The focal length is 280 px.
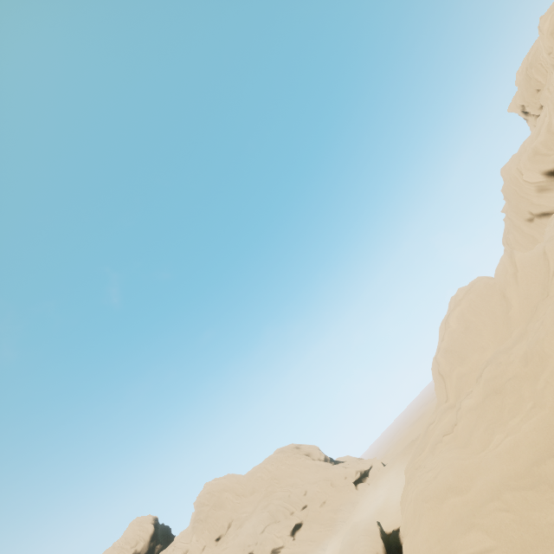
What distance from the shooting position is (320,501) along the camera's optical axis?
5425 cm

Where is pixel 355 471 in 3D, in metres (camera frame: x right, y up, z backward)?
(15.86, -39.35, -56.09)

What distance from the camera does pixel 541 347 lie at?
12.7 m

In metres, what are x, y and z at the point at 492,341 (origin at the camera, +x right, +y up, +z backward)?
(12.74, -3.81, -16.34)

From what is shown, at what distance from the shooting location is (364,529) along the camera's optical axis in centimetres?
3338

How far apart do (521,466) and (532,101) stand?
38.8 m

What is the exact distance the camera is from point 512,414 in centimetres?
1293

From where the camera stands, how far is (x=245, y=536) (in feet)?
177

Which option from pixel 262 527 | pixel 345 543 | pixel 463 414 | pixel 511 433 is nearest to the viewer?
pixel 511 433

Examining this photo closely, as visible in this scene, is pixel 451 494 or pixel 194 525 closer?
pixel 451 494

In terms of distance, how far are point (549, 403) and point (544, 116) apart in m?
25.8

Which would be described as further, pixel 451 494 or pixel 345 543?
pixel 345 543

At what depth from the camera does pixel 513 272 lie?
619 inches

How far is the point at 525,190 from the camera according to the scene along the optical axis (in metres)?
26.0

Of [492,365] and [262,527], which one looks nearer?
[492,365]

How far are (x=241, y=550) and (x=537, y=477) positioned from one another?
63.6 meters

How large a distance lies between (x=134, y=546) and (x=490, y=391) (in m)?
92.3

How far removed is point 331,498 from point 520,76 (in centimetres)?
7298

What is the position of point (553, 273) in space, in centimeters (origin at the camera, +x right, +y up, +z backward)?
(1391, 15, -1393)

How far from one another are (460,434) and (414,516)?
189 inches

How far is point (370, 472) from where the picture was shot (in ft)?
185

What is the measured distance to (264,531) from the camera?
5378 cm

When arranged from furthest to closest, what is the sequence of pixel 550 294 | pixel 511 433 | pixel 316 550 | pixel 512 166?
pixel 316 550 → pixel 512 166 → pixel 550 294 → pixel 511 433
